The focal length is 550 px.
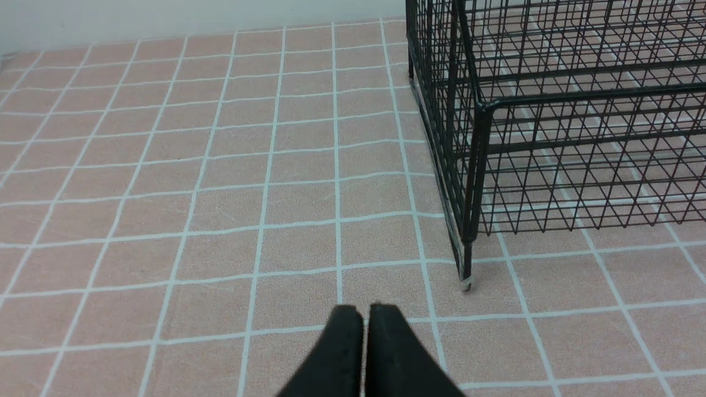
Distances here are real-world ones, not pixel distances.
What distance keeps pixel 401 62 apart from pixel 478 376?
1.107 ft

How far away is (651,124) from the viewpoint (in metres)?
0.403

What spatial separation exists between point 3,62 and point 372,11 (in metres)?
0.383

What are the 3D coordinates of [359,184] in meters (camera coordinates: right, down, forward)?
(0.004, -0.010, 0.386)

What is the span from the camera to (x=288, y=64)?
20.88 inches

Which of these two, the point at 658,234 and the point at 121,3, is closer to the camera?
the point at 658,234

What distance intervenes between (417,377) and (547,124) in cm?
39.1

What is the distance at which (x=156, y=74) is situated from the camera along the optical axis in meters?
0.526

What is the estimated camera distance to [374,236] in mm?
344

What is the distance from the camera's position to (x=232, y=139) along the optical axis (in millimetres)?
437

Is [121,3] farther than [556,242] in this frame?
Yes

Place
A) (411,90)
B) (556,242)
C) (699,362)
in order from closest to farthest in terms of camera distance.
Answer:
(699,362)
(556,242)
(411,90)

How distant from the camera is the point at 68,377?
0.275 metres

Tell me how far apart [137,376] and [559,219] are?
25.5 centimetres

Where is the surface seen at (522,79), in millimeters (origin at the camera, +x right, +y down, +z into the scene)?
(144, -101, 469)

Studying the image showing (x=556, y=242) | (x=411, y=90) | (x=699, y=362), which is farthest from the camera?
(x=411, y=90)

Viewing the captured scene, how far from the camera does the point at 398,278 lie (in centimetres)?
31.6

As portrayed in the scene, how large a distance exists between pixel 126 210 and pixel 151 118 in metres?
0.120

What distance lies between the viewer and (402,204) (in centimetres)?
36.6

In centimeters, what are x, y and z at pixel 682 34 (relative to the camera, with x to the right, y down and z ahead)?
(30.0, -15.0, 50.3)

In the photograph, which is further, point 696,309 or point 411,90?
point 411,90

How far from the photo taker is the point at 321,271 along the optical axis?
32.4 cm

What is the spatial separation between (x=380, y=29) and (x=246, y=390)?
42.4 cm
